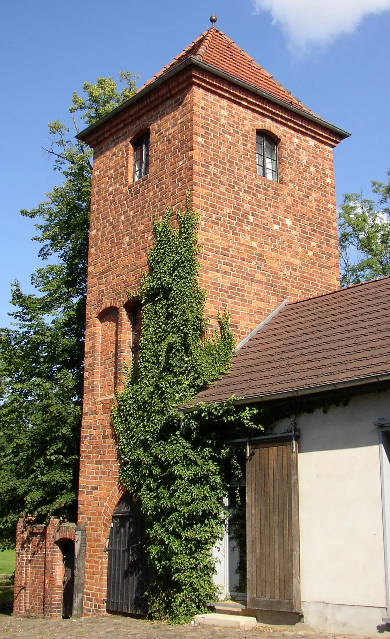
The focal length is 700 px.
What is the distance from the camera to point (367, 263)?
74.1 feet

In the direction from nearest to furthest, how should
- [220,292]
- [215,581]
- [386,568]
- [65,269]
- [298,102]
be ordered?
[386,568] < [215,581] < [220,292] < [298,102] < [65,269]

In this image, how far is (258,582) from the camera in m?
9.54

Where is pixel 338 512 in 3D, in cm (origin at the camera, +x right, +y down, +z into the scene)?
(180, 242, 882)

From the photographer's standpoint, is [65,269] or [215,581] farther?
[65,269]

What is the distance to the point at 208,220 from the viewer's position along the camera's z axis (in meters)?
12.6

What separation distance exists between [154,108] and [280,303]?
457 centimetres

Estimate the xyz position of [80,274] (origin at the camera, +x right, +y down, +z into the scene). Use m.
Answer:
(-3.23, -1.28, 19.91)

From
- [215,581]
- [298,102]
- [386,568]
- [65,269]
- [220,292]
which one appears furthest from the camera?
[65,269]

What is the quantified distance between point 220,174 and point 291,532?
22.0 ft

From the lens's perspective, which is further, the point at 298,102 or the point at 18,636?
the point at 298,102

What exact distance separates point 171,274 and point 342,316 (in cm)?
305

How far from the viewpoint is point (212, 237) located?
12547 mm

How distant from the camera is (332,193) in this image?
15328mm

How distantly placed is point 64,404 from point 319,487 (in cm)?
840

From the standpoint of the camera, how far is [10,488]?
1509 cm

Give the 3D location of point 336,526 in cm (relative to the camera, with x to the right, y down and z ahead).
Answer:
(177, 259, 882)

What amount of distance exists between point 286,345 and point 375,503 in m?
3.34

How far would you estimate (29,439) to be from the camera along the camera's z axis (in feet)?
50.5

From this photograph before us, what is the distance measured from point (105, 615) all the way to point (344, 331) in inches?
252

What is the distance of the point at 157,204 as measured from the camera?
13.2 metres

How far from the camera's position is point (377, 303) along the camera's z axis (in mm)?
10609

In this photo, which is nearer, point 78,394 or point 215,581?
point 215,581
